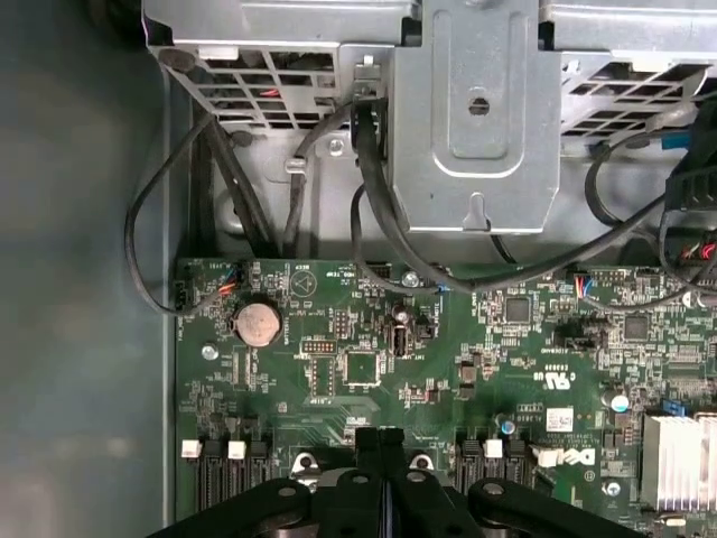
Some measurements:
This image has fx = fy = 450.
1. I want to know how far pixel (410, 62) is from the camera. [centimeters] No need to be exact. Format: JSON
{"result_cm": 13}
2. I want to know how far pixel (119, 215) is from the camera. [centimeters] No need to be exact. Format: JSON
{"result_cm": 16}
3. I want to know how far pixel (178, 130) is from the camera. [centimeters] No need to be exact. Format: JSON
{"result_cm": 21}
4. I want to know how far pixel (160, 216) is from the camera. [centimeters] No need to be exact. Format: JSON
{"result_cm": 20}
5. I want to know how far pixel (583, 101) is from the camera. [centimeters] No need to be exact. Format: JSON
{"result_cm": 17}
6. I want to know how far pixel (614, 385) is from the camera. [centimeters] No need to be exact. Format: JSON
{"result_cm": 21}
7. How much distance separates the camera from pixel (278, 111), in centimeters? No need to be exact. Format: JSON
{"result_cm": 19}
